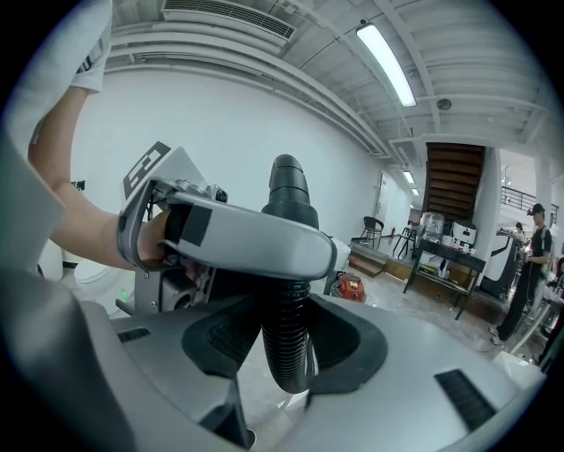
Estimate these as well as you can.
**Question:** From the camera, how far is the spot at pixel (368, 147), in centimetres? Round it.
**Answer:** It's 247 cm away.

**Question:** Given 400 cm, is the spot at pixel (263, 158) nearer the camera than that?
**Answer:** Yep

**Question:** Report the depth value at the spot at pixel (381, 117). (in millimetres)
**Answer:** Close to 1727 mm.

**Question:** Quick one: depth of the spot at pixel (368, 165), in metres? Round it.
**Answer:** The camera is 2.83 m from the spot at pixel (368, 165).

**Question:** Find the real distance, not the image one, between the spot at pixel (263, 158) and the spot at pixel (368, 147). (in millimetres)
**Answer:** It's about 2534 mm.

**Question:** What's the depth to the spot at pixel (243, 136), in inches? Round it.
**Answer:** 55 in.

